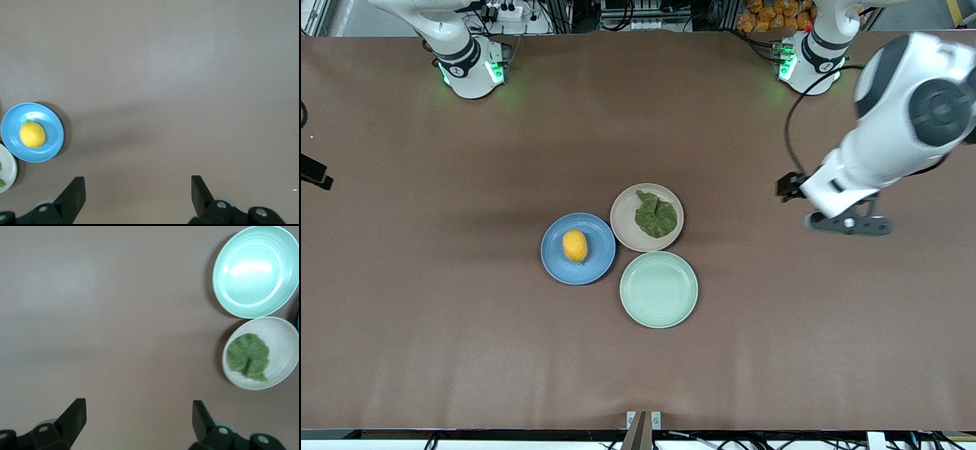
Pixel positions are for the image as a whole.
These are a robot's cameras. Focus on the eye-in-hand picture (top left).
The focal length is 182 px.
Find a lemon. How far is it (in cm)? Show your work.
Location: (33, 134)
Edge pixels: (22, 125), (42, 144)
Size in pixels = sqrt((42 - 22)^2 + (144 - 125)^2) = 28 px
Real size: about 8.0 cm
Distance from the camera = focal length * real size / size in pixels = 182 * 8.0 / 28 = 52.0 cm
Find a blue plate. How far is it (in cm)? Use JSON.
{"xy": [51, 140], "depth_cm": 58.8}
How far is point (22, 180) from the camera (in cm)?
62.9
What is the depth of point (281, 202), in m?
0.639
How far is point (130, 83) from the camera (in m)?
0.570
